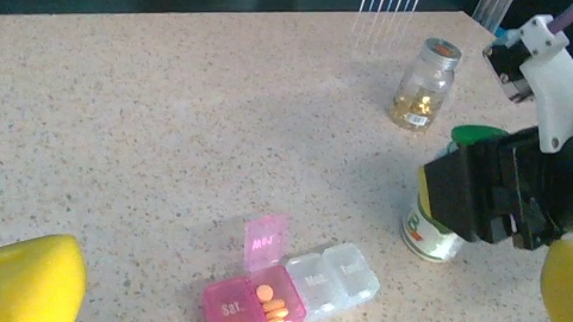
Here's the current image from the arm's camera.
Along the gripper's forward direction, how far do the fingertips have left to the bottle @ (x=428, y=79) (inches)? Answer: Roughly 14.2 in
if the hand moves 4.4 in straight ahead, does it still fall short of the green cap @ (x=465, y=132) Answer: Yes
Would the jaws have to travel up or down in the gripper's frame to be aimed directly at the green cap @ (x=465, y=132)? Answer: Down
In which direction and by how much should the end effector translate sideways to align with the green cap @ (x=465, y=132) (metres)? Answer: Right: 0.113 m
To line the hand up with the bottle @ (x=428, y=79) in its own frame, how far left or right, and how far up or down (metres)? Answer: Right: 0.117 m, down: 0.129 m
